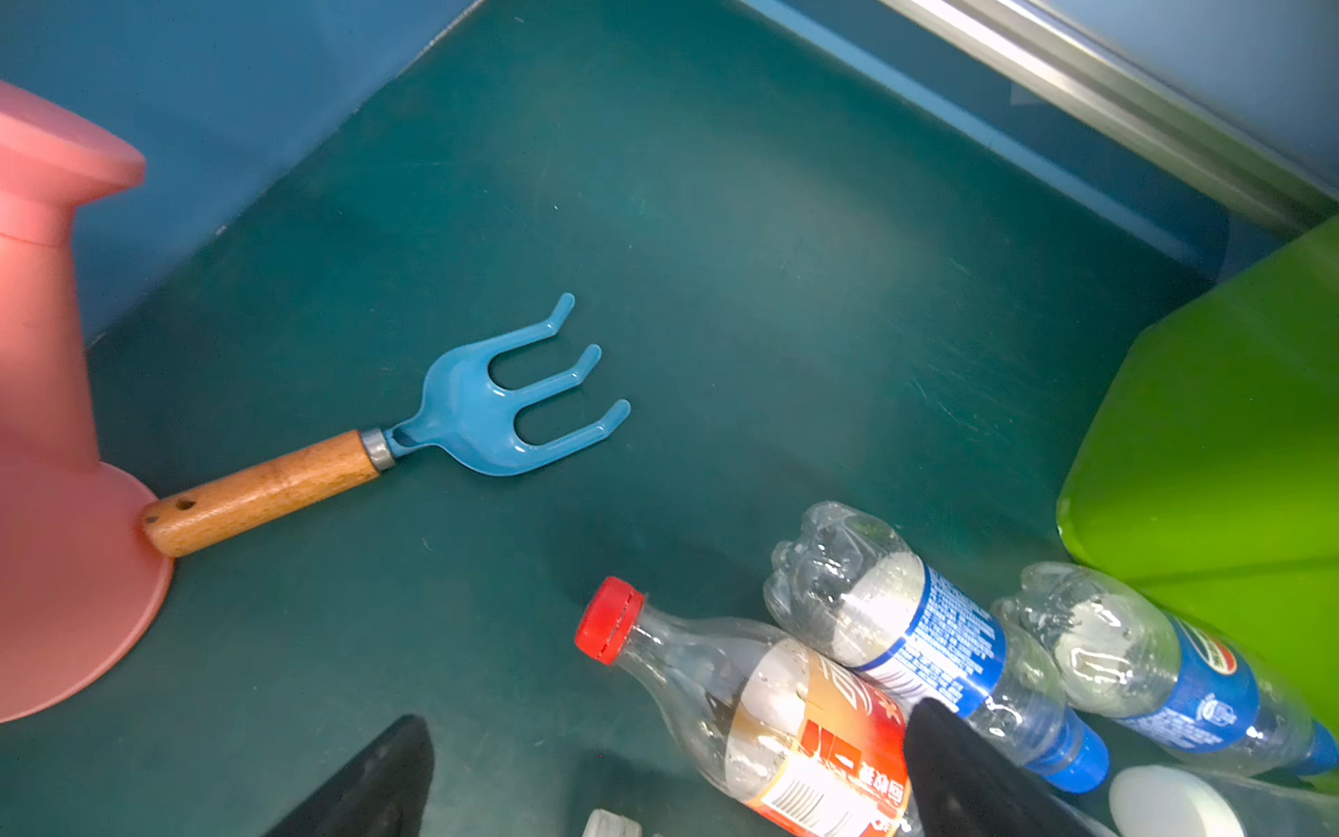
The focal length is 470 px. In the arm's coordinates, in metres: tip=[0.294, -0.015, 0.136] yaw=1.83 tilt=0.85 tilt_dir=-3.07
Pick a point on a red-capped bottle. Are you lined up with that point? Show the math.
Red-capped bottle: at (783, 727)
Going straight down, the gripper lands at: (597, 682)
Gap right in the picture: about 0.059 m
Gap up in the picture: about -0.011 m
Picture right, in the arm's axes = (cos(yaw), sin(yaw)) = (cos(1.83), sin(1.83)) = (-0.256, 0.967)
Picture up, in the arm's axes = (-sin(yaw), cos(yaw)) = (-0.967, -0.256)
Move = gap right * picture right + gap up * picture up = 0.059 * (-0.256, 0.967) + (-0.011) * (-0.967, -0.256) = (-0.004, 0.060) m
Target = tip + move = (0.294, -0.015) + (-0.004, 0.060) = (0.290, 0.045) m
Length of the move = sqrt((-0.004)^2 + 0.060^2) = 0.060 m
Lined up (within 0.02 m)? 0.060 >= 0.02, so no
